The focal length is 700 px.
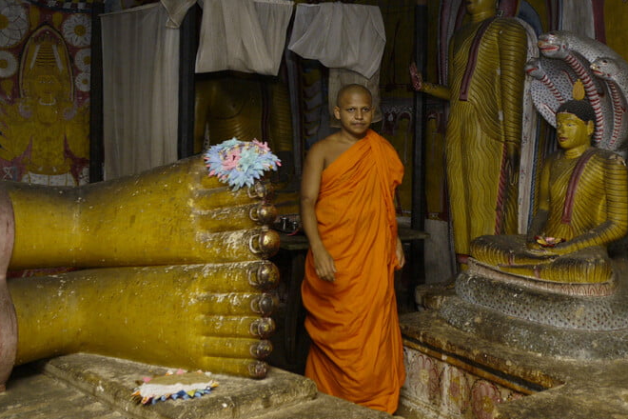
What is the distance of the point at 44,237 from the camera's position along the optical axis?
8.87 feet

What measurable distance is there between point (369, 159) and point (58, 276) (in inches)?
64.6

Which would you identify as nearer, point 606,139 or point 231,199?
point 231,199

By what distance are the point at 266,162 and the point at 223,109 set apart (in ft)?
11.5

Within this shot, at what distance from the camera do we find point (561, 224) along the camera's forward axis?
376 cm

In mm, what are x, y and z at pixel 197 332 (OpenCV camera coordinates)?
(-409, 435, 2513)

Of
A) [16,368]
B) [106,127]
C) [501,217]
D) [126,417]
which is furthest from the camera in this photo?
[106,127]

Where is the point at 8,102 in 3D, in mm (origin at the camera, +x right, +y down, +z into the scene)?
(-2455, -865, 5851)

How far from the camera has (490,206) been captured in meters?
4.74

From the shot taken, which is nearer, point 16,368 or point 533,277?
point 16,368

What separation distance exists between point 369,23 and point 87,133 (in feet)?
8.67

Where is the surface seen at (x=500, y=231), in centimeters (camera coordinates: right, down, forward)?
(129, 16, 474)

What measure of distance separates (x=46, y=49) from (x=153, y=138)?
5.29ft

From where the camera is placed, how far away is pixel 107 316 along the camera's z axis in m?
2.73

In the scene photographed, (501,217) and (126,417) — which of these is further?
(501,217)

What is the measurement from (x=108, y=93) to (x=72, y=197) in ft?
10.3

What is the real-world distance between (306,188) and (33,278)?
141cm

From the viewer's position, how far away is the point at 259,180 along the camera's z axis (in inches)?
101

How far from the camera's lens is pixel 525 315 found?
3.43 meters

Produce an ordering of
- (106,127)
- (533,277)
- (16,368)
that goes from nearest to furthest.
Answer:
(16,368), (533,277), (106,127)

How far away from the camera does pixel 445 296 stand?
13.6ft

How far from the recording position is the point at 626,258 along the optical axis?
3814 mm

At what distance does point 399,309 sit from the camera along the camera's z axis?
557 centimetres
